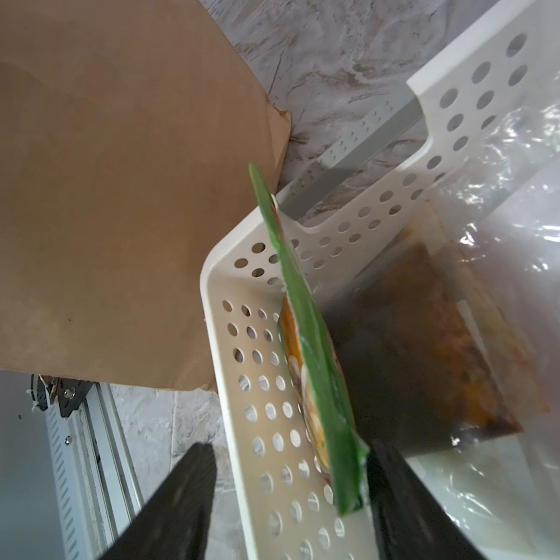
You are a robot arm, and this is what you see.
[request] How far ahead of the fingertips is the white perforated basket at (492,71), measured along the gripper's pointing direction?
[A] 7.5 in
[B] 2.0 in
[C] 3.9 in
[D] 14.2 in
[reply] [C] 3.9 in
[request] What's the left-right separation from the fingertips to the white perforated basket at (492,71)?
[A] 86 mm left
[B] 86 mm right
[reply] [B] 86 mm right
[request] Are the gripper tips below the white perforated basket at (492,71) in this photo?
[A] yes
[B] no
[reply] [A] yes
